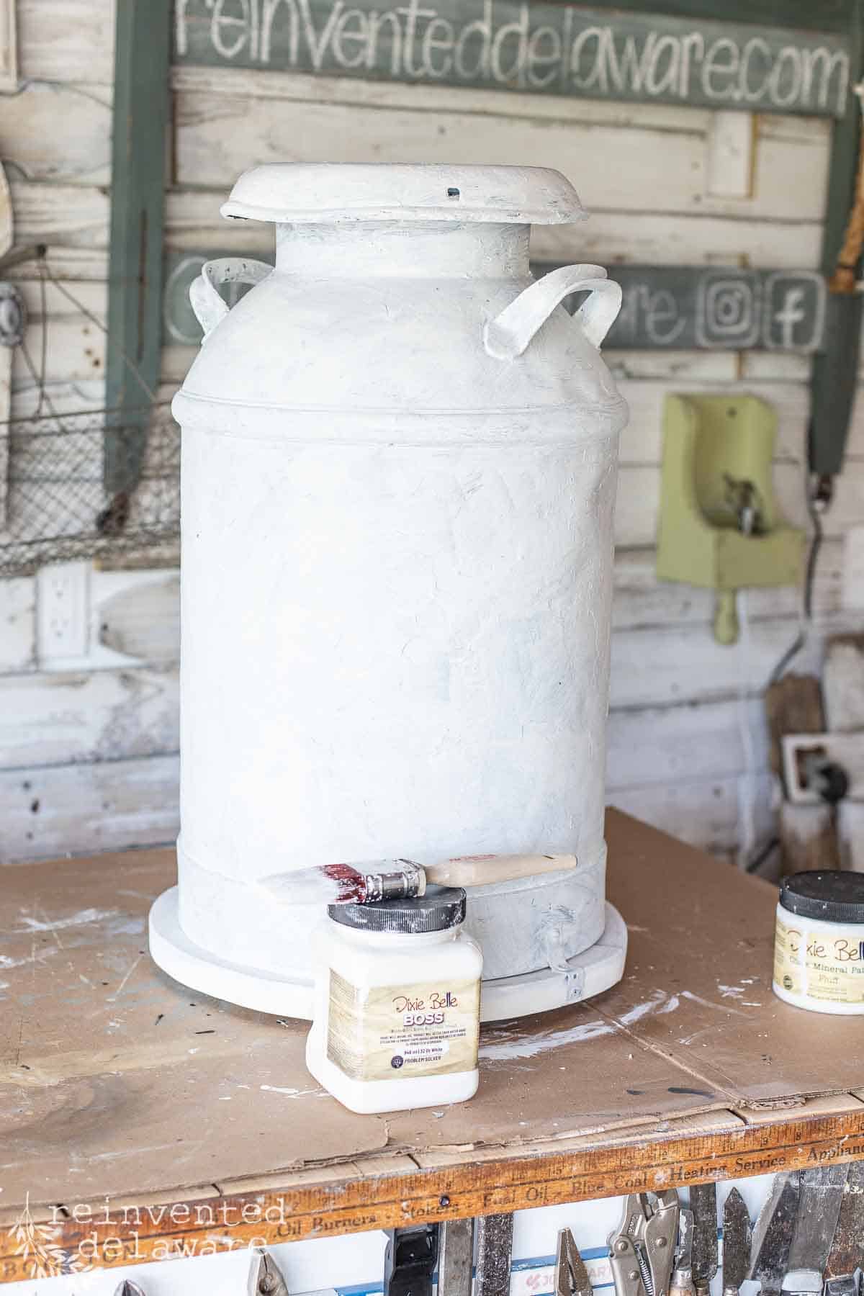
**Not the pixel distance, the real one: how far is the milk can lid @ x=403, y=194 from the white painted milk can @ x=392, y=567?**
I get 264 mm.

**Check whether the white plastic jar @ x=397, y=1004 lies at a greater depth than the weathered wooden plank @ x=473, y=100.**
nope

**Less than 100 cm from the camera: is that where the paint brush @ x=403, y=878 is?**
nope

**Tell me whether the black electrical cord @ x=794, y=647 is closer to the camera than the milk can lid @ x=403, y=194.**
nope

